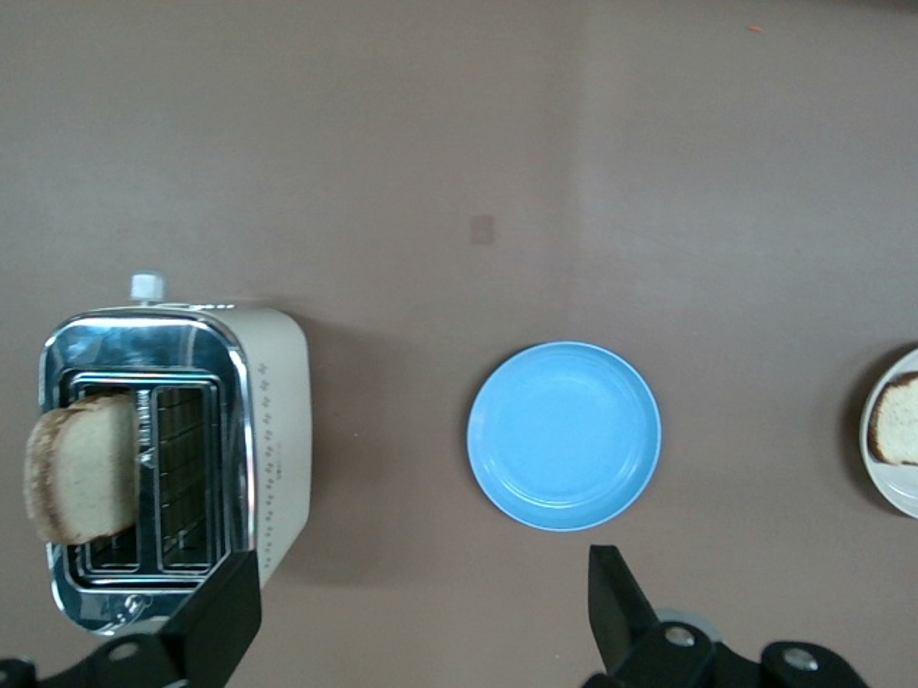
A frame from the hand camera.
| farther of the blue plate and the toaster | The blue plate |
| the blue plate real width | 7.8 inches |
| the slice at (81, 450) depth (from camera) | 14.7 inches |
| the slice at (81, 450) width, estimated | 2.8 inches |
